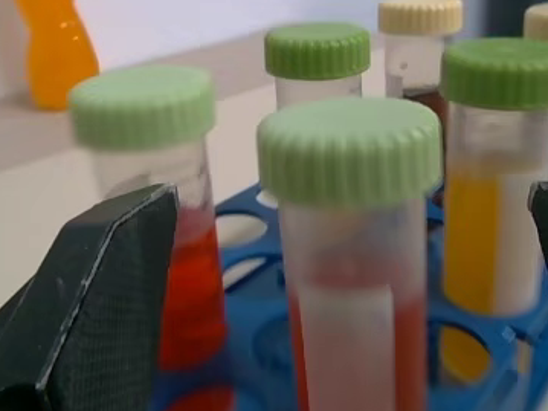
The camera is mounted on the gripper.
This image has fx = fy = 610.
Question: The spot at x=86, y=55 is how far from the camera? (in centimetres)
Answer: 54 centimetres

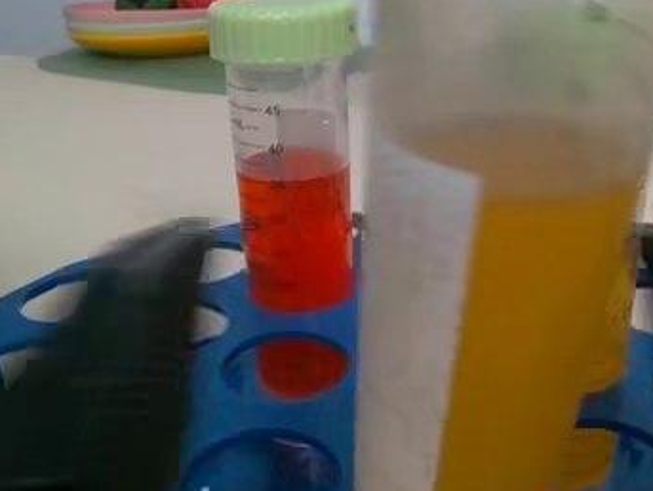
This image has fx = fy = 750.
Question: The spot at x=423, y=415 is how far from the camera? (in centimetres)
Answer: 9 centimetres

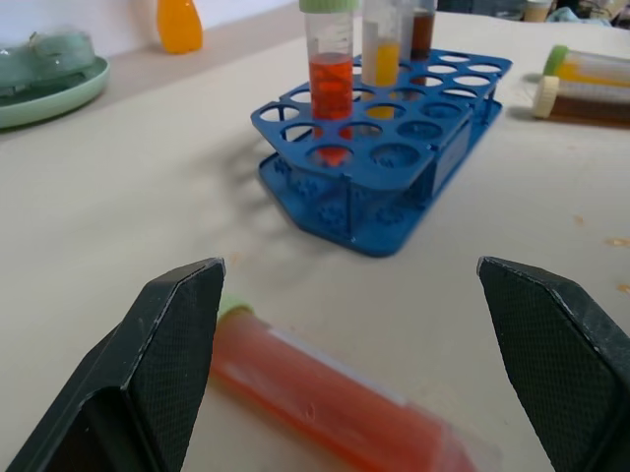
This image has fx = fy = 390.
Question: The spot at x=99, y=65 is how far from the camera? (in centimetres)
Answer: 47 centimetres

